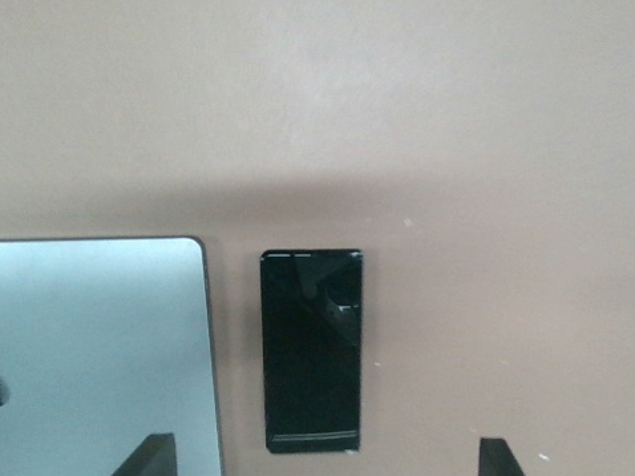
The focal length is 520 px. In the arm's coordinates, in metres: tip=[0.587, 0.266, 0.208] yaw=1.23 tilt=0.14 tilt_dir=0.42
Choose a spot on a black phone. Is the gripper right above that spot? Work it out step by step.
Black phone: at (308, 286)
Where the gripper would land: (321, 285)
Offset right in the picture ≈ -0.009 m
Offset up in the picture ≈ 0.000 m
Picture right, in the arm's axes = (cos(yaw), sin(yaw)) = (cos(1.23), sin(1.23)) = (0.334, 0.942)
Picture up, in the arm's axes = (-sin(yaw), cos(yaw)) = (-0.942, 0.334)
Move = offset right * picture right + offset up * picture up = -0.009 * (0.334, 0.942) + 0.000 * (-0.942, 0.334) = (-0.003, -0.008) m
New position = tip + move = (0.587, 0.266) + (-0.003, -0.008) = (0.584, 0.258) m
Distance to move = sqrt((-0.003)^2 + (-0.008)^2) = 0.009 m
Lined up (within 0.02 m)? 0.009 < 0.02, so yes
